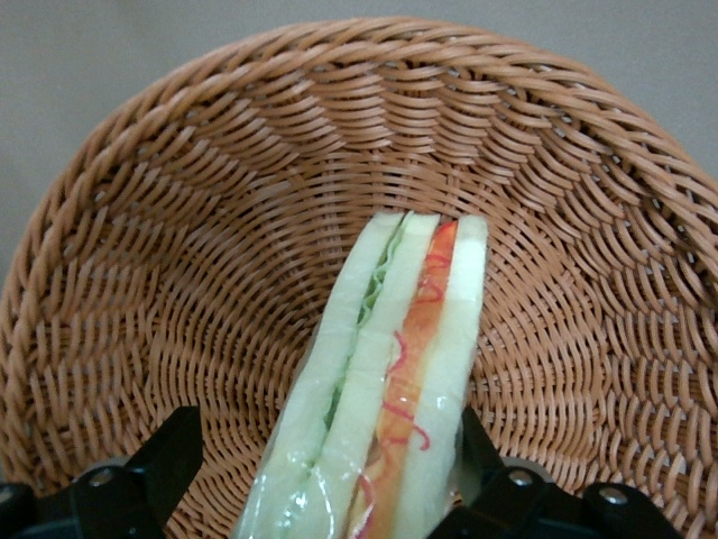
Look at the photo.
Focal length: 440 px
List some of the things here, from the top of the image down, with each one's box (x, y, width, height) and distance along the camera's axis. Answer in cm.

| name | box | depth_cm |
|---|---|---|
| brown wicker basket | [0, 19, 718, 519] | 19.8 |
| wrapped sandwich | [232, 213, 255, 326] | 11.9 |

